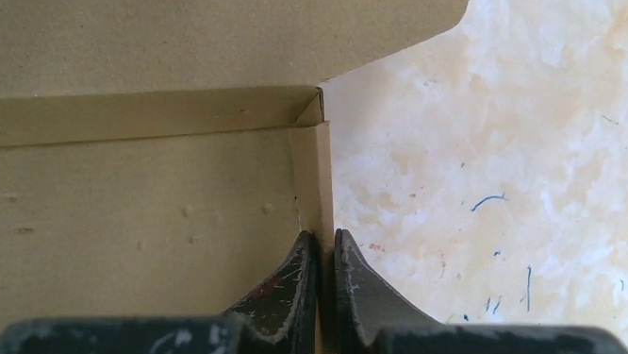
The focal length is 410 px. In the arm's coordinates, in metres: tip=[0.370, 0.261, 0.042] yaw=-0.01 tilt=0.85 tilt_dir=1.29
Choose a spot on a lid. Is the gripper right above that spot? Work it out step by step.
Lid: pixel (79, 23)
Going straight down, the gripper lands at: (312, 227)
Offset right in the image ~ -0.071 m
Offset up in the image ~ 0.060 m
Image right, in the arm's axes = (cos(yaw), sin(yaw)) = (cos(-0.01), sin(-0.01)) = (1.000, -0.010)
Image up, in the arm's axes = (-sin(yaw), cos(yaw)) = (0.010, 1.000)
Move = offset right * image right + offset up * image up = -0.071 * (1.000, -0.010) + 0.060 * (0.010, 1.000) = (-0.070, 0.061) m
Goal = tip + move = (0.370, 0.261) + (-0.070, 0.061) = (0.300, 0.322) m
Distance to move = sqrt((-0.070)**2 + 0.061**2) = 0.093 m
Lined up (within 0.02 m)? 0.093 >= 0.02, so no
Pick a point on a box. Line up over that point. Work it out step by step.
Box: pixel (135, 160)
Going straight down, the gripper lands at: (312, 227)
Offset right in the image ~ -0.067 m
Offset up in the image ~ 0.027 m
Image right, in the arm's axes = (cos(yaw), sin(yaw)) = (cos(-0.01), sin(-0.01)) = (1.000, -0.010)
Image up, in the arm's axes = (-sin(yaw), cos(yaw)) = (0.010, 1.000)
Move = offset right * image right + offset up * image up = -0.067 * (1.000, -0.010) + 0.027 * (0.010, 1.000) = (-0.067, 0.028) m
Goal = tip + move = (0.370, 0.261) + (-0.067, 0.028) = (0.303, 0.289) m
Distance to move = sqrt((-0.067)**2 + 0.028**2) = 0.073 m
Lined up already (within 0.02 m)? 0.073 >= 0.02, so no
